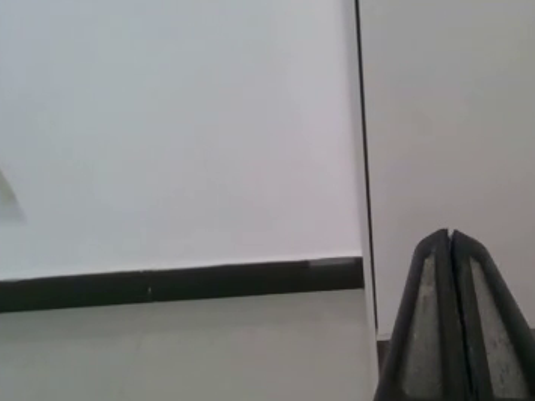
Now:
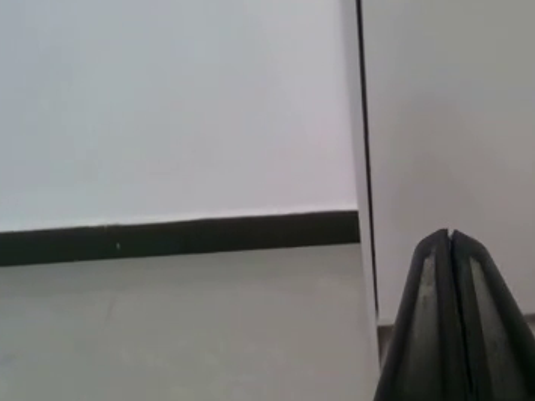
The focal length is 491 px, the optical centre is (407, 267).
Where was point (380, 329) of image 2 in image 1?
[379, 343]
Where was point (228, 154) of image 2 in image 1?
[251, 207]
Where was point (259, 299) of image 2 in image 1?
[273, 334]
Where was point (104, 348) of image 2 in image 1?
[133, 377]
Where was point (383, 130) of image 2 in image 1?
[383, 163]
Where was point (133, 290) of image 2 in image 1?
[160, 328]
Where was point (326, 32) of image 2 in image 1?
[336, 107]
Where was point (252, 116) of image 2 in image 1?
[274, 175]
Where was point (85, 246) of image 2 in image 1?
[120, 290]
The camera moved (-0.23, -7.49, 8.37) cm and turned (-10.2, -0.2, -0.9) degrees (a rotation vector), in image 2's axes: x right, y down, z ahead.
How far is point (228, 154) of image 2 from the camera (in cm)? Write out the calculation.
Match in image 1: (251, 207)
Lens distortion: small
With the camera's turn undone = (251, 207) rotated by (10.2, 0.2, 0.9) degrees = (248, 113)
Shift in y = 113 - 154 = -41 px
Pixels from centre = 113 - 267 = -154 px
Depth = (focal length × move down - pixels from centre × move ahead) / shift = (491 × (-7.49) - (-154) × 8.37) / (-41) = (-3677.59 - (-1288.98)) / (-41) = -2388.61 / (-41) = 58.3 cm
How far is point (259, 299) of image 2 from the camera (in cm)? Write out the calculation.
Match in image 1: (273, 334)
Lens distortion: small
With the camera's turn undone = (273, 334) rotated by (10.2, 0.2, 0.9) degrees = (276, 244)
Shift in y = 244 - 299 = -55 px
Pixels from centre = 244 - 267 = -23 px
Depth = (focal length × move down - pixels from centre × move ahead) / shift = (491 × (-7.49) - (-23) × 8.37) / (-55) = (-3677.59 - (-192.51)) / (-55) = -3485.08 / (-55) = 63.4 cm
